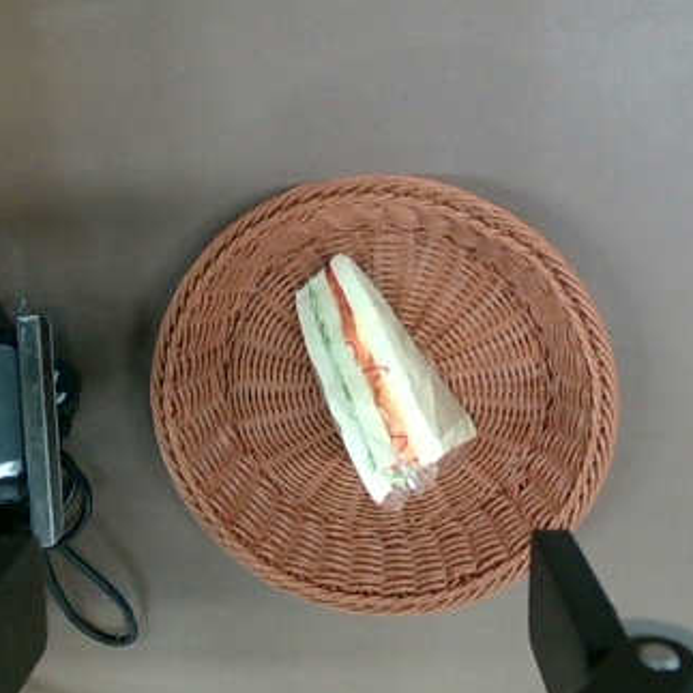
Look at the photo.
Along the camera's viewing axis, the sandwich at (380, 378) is 46.9 centimeters out.
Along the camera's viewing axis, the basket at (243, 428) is 57.4 centimeters out.
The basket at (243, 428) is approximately 29.2 centimeters in width.
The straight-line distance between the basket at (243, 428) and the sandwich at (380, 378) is 15.1 centimeters.
